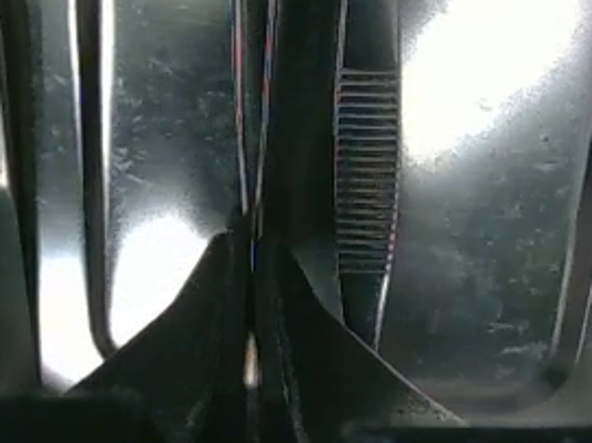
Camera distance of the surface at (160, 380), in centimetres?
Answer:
Depth: 8.6 centimetres.
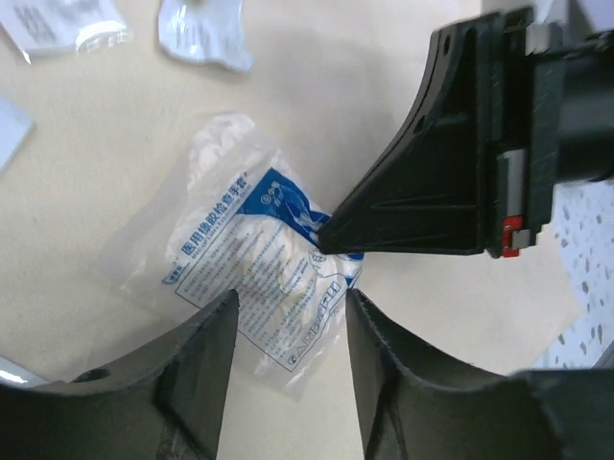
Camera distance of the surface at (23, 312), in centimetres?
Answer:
Depth: 13.5 centimetres.
